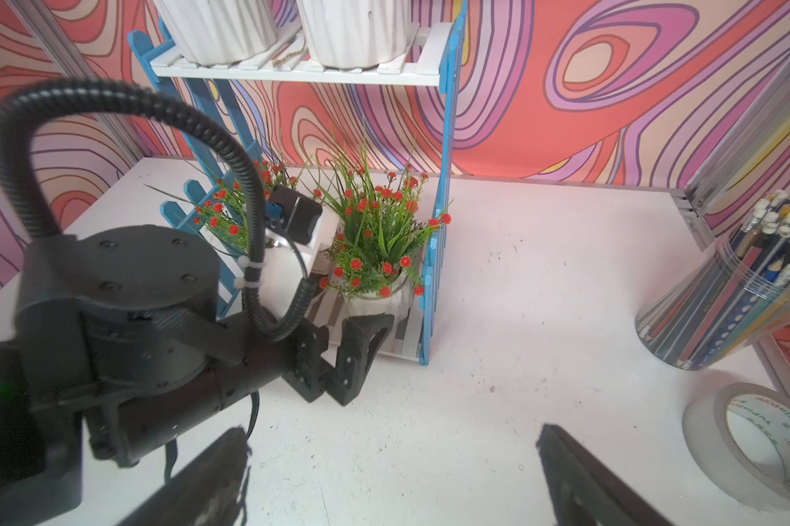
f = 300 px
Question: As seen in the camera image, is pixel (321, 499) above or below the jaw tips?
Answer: Pixel (321, 499) appears below the jaw tips in the camera image.

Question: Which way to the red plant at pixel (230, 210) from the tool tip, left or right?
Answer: The side of the gripper that the red plant at pixel (230, 210) is on is the left.

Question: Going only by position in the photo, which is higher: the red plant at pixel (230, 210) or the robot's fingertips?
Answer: The red plant at pixel (230, 210) is higher in the photo.

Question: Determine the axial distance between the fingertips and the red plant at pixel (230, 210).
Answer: To be level with the red plant at pixel (230, 210), the gripper must still advance 0.314 m.

